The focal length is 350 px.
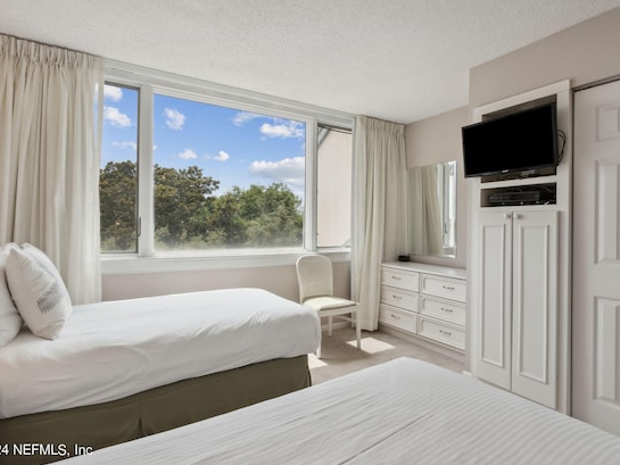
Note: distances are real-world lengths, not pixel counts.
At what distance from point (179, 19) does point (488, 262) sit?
279cm

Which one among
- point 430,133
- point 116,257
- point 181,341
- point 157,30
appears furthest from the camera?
point 430,133

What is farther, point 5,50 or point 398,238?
point 398,238

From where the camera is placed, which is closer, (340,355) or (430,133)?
(340,355)

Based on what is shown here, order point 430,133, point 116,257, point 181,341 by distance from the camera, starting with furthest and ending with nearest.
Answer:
point 430,133
point 116,257
point 181,341

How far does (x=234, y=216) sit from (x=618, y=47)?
10.9ft

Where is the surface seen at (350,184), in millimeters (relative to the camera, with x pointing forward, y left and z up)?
(4348, -528, 606)

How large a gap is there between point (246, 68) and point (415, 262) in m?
2.92

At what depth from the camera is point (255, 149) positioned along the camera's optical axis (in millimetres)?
3858

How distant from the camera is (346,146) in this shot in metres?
4.47

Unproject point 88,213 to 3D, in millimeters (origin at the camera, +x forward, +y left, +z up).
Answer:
(2794, 1709, 151)

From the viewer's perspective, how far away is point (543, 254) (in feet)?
7.49

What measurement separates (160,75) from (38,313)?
2.20m

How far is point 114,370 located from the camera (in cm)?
173

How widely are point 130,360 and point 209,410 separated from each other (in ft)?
1.81

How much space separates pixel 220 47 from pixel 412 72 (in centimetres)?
157

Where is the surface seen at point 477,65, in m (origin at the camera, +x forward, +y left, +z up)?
(2.73, -1.37, 1.37)

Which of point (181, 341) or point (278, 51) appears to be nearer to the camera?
point (181, 341)

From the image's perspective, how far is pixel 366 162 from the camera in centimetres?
420

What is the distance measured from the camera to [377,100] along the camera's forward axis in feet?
12.0

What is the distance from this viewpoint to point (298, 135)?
411 cm

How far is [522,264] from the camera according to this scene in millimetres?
2404

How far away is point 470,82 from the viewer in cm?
282
